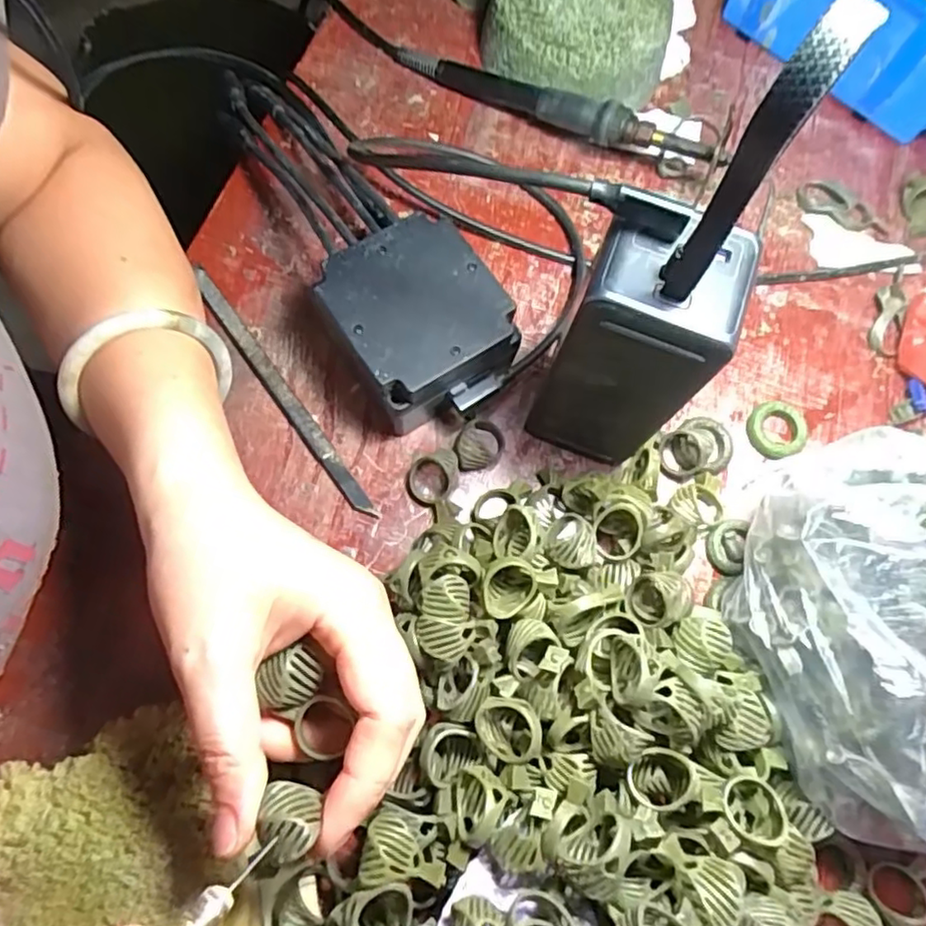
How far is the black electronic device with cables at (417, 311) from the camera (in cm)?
32.5
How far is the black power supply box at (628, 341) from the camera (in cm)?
28.4
